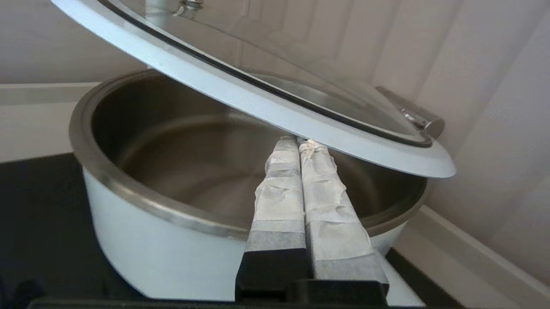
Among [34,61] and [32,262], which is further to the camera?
[34,61]

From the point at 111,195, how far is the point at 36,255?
127mm

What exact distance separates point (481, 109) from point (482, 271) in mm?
182

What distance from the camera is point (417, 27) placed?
0.357 meters

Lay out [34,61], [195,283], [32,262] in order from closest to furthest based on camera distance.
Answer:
[195,283]
[32,262]
[34,61]

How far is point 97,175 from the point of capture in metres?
0.162

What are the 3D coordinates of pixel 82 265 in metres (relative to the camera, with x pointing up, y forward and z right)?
(-0.089, 0.225, -0.159)

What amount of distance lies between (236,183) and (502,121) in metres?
0.310

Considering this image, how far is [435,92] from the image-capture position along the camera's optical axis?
347mm

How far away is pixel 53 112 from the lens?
416 millimetres

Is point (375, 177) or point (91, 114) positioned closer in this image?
point (91, 114)

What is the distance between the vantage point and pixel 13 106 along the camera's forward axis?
1.346ft

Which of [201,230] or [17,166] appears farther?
[17,166]

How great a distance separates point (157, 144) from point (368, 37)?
0.341 meters

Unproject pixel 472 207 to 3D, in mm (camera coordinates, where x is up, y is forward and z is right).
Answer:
(-61, 328, 235)

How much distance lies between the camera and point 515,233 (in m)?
0.297

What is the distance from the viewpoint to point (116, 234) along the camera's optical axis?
0.618ft

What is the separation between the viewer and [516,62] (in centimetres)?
28.2

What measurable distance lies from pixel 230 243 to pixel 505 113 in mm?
321

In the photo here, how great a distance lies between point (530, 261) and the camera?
0.950 ft

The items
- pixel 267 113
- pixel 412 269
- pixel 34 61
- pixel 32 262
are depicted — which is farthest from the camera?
pixel 34 61

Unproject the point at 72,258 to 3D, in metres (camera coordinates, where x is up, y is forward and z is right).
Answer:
(-0.085, 0.228, -0.169)

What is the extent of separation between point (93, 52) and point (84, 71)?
0.038m
